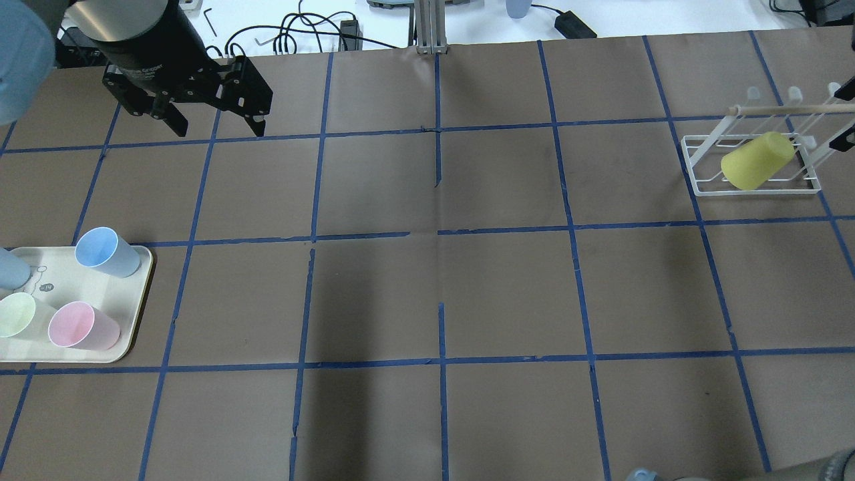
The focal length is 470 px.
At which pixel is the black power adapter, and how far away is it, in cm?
(566, 23), 117.2 cm
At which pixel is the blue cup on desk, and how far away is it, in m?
(516, 9), 1.184 m
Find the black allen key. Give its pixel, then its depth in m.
(205, 11), 1.291 m
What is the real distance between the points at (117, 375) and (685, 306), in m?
0.98
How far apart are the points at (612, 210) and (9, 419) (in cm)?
111.2
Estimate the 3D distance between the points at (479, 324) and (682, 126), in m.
0.59
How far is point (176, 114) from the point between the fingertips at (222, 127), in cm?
4.8
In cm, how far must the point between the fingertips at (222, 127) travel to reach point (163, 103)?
7.5
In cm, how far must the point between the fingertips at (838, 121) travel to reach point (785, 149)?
12.1
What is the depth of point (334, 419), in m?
0.76
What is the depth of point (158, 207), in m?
0.94
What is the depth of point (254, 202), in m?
0.94
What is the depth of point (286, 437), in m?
0.75
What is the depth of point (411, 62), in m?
1.06
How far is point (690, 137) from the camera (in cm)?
93.6
